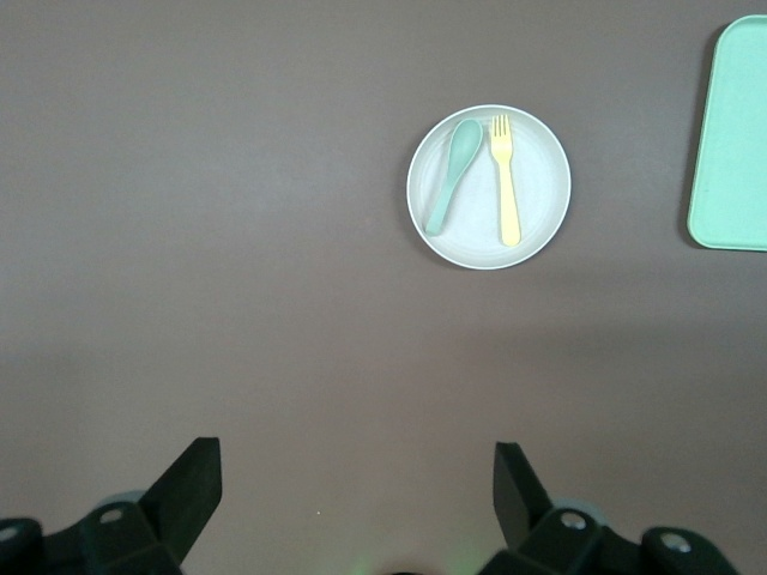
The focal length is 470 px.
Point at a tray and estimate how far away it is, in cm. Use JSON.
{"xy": [731, 143], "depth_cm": 55.8}
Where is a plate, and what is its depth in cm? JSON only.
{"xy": [532, 143], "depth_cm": 57.7}
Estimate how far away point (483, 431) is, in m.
0.641
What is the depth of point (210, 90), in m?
0.599
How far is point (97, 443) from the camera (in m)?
0.692
